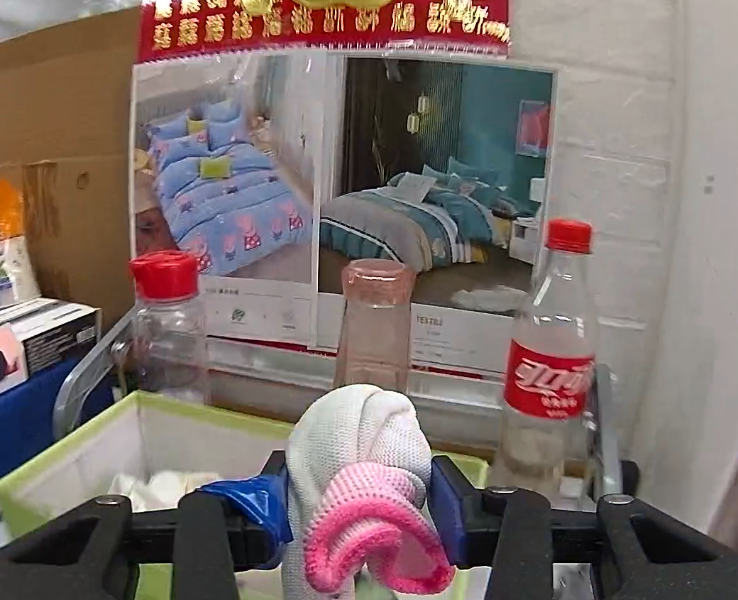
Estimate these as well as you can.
Input: Roughly how far is the surface at (197, 543) from the surface at (431, 269) in the actual scene in cm? Tell me briefly.
Output: Approximately 41.5 cm.
Input: Which is at a greater distance from the camera, the surface at (348, 201) or the surface at (707, 491)? Tell me briefly.
Output: The surface at (348, 201), by depth.
Input: Where along the depth axis is the surface at (113, 420), counting from the camera in cm? Tell me briefly.
Output: 36.2 cm or so.
Input: The surface at (707, 491) is how far from the surface at (513, 64) in cm? Tell me briefly.
Output: About 36.0 cm apart.
Input: Kindly provide the distance between the surface at (566, 353) and the surface at (113, 420). Measure in cm. Tell me briefly.
Output: Around 32.9 cm, point to point.
